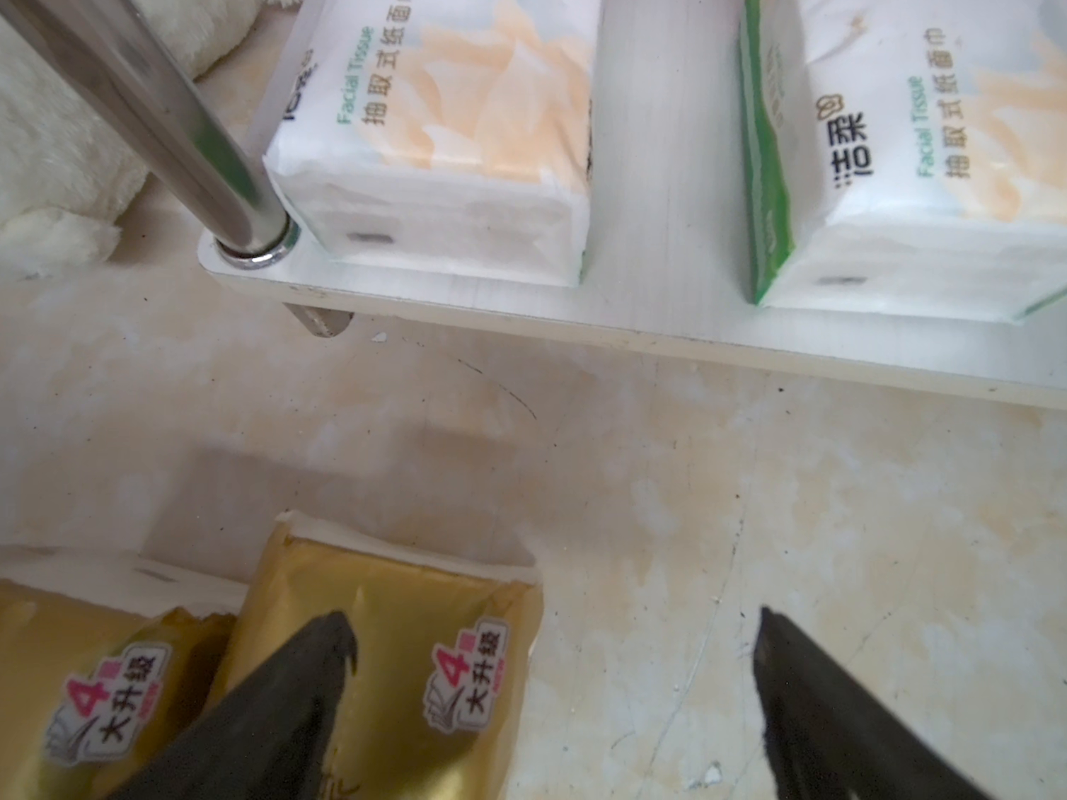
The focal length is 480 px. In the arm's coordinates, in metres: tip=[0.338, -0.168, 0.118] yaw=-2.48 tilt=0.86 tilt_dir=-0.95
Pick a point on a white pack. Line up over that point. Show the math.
White pack: at (427, 158)
Spot straight below the gripper: (538, 621)
Offset right in the picture ≈ -0.029 m
Offset up in the picture ≈ 0.105 m
Picture right, in the arm's axes = (cos(yaw), sin(yaw)) = (cos(-2.48), sin(-2.48)) = (-0.789, -0.614)
Picture up, in the arm's axes = (-sin(yaw), cos(yaw)) = (0.614, -0.789)
Move = offset right × picture right + offset up × picture up = -0.029 × (-0.789, -0.614) + 0.105 × (0.614, -0.789) = (0.087, -0.065) m
Target = tip + move = (0.338, -0.168) + (0.087, -0.065) = (0.425, -0.233) m
Length of the move = √(0.087² + (-0.065)²) = 0.109 m
Lined up before the move (within 0.02 m)? 0.109 ≥ 0.02, so no
